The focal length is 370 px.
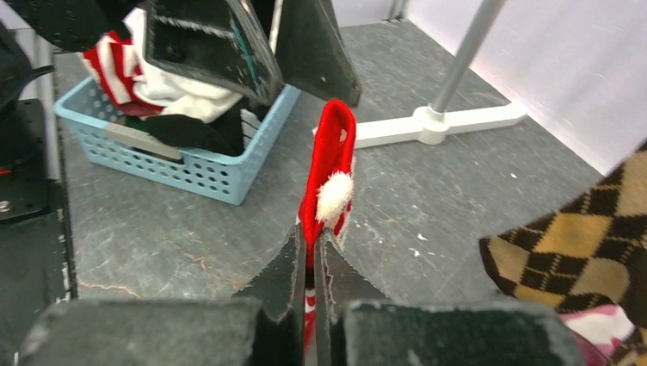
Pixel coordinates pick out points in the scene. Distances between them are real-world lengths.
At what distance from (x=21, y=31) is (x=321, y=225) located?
70.6 cm

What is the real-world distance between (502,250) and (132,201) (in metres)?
0.372

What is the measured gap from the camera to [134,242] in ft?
1.223

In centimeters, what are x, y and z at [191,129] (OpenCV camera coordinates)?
(-12.3, -5.0, 34.4)

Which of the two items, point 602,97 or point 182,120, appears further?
point 602,97

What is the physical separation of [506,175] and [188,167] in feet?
1.416

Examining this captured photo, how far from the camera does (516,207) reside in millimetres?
496

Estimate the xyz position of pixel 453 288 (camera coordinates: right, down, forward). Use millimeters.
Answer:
(139, 112, 397)

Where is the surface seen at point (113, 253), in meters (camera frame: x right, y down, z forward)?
(-0.208, 0.070, 0.361)

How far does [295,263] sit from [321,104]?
0.505m

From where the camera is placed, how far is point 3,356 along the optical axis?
0.285 m

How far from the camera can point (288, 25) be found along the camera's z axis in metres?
0.224

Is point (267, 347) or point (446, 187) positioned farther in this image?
point (446, 187)

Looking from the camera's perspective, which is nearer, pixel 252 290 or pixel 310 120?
pixel 252 290

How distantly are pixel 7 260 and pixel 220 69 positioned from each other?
32.0cm

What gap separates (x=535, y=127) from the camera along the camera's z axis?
639mm

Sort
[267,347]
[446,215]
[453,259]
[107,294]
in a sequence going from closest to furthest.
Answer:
[267,347] → [107,294] → [453,259] → [446,215]

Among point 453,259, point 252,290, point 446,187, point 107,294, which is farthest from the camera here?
point 446,187

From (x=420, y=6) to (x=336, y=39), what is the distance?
0.761 metres

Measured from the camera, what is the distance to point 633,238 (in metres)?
0.211

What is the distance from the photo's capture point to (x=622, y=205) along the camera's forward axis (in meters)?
0.209

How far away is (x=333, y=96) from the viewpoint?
210 millimetres

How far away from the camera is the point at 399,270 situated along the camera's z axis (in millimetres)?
401
